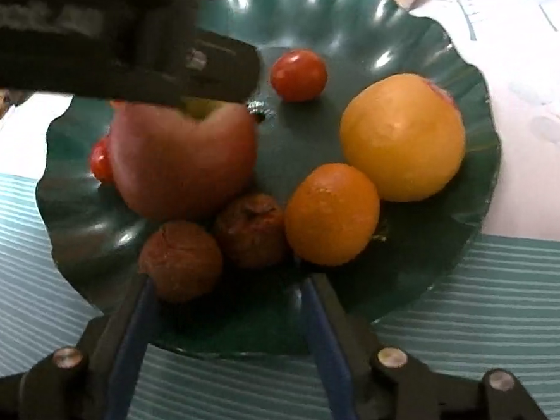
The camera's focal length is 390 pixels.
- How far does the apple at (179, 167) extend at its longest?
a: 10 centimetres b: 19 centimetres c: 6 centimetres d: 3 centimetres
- c
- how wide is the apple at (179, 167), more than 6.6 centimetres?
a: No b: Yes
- a
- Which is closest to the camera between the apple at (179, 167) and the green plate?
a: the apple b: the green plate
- a
